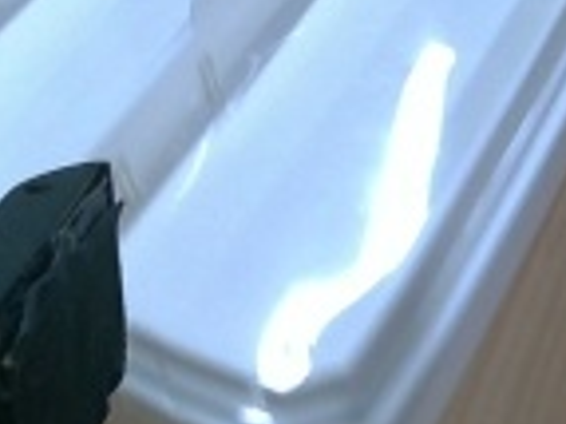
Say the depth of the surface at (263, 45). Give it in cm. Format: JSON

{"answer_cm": 25.5}

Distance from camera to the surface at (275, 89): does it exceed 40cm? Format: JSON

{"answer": false}

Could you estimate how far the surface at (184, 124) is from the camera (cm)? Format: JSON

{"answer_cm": 24.0}

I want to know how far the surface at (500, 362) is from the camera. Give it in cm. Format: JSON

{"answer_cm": 29.7}

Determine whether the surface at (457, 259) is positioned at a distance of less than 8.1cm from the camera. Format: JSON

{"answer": false}

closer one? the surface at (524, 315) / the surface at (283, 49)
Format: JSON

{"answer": "surface at (283, 49)"}

